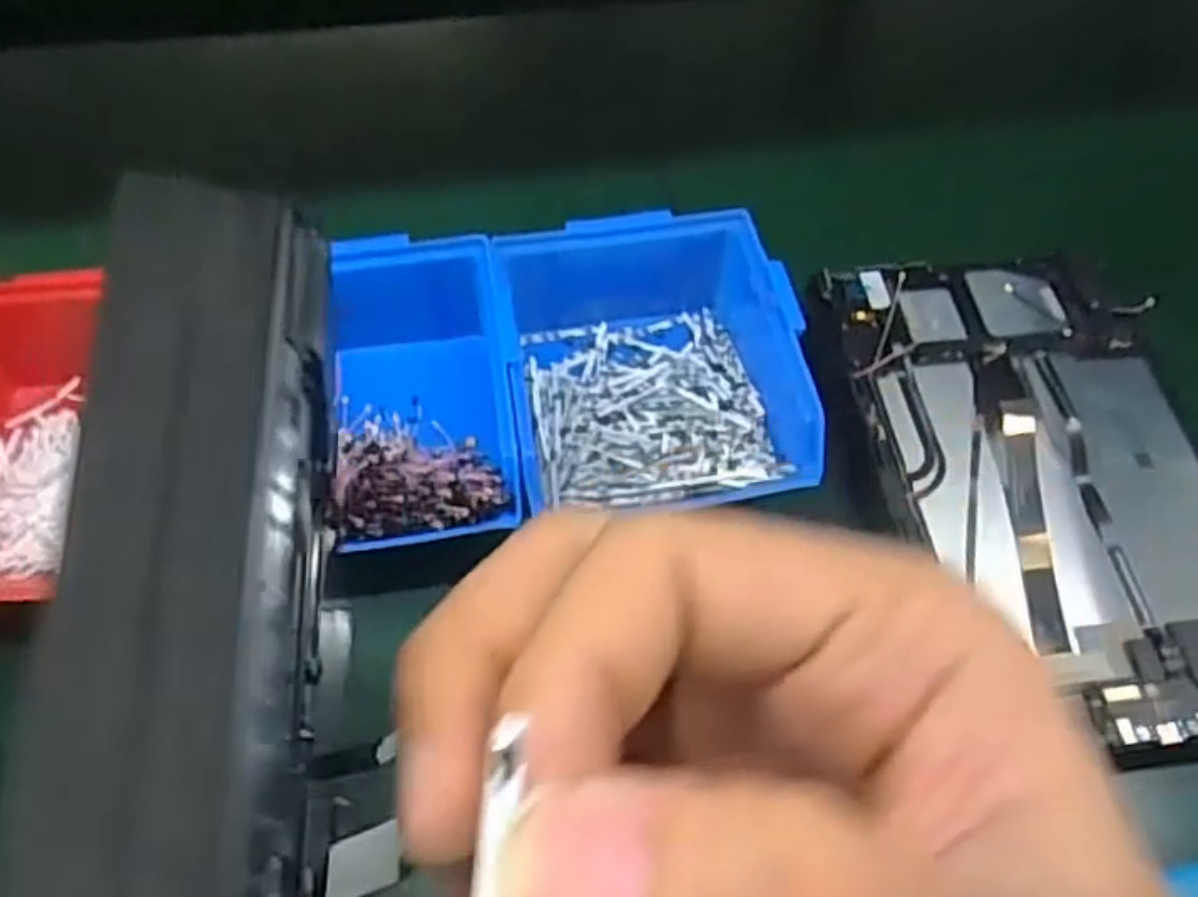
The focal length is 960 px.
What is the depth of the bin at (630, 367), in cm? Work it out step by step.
Edge pixels: (506, 360), (806, 360)
Real size ≈ 13.3 cm
Apparent size = 806 - 506 = 300 px
Distance from the camera = focal length * real size / apparent size = 960 * 13.3 / 300 = 42.6 cm
